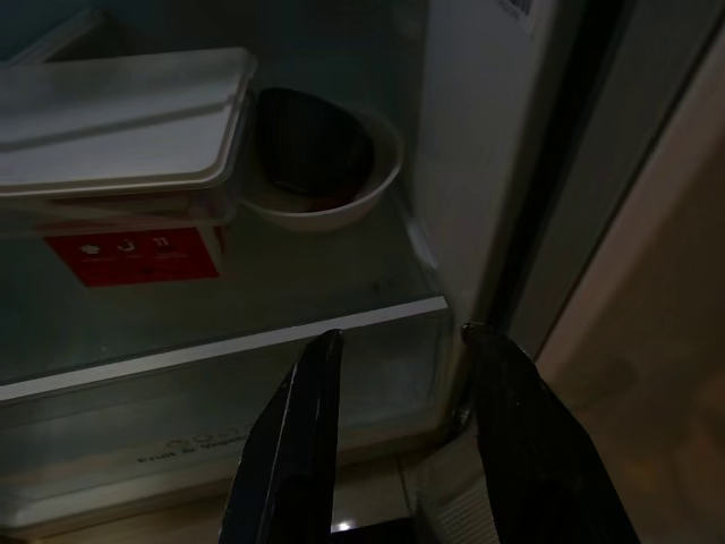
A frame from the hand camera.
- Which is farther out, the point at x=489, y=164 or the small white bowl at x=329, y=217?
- the small white bowl at x=329, y=217
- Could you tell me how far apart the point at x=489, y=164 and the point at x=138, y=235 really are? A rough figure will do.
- 10 inches
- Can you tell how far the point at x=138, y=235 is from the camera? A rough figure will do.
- 13 inches
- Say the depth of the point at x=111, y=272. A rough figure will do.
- 14 inches
